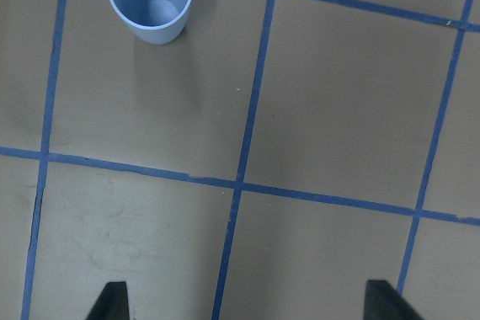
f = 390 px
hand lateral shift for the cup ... left 9 centimetres
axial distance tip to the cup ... 34 centimetres
